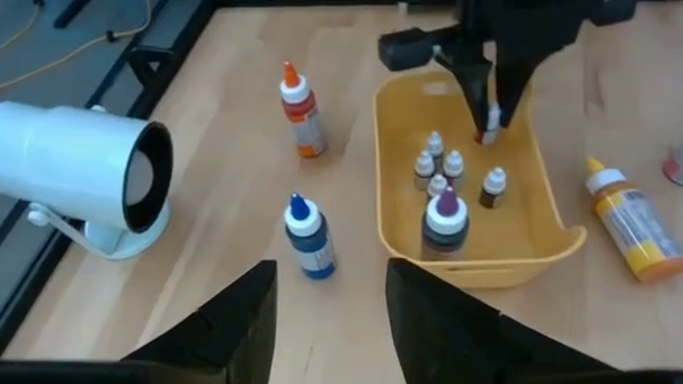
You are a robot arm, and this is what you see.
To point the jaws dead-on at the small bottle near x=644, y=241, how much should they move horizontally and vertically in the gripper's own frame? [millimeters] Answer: Aligning the claw with the small bottle near x=644, y=241 in gripper coordinates takes 269 millimeters to the right and 81 millimeters down.
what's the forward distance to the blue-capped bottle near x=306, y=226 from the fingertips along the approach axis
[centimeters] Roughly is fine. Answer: About 21 centimeters along the axis.
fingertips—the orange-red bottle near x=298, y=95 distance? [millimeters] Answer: 336 millimeters, roughly.
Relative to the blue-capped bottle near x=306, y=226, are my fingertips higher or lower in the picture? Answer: The fingertips are lower in the picture.
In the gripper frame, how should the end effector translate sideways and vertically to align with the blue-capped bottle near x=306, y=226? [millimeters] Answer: Shift 5 millimeters to the right and 70 millimeters down.
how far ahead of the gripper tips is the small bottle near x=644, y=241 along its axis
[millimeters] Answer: Looks like 204 millimeters.
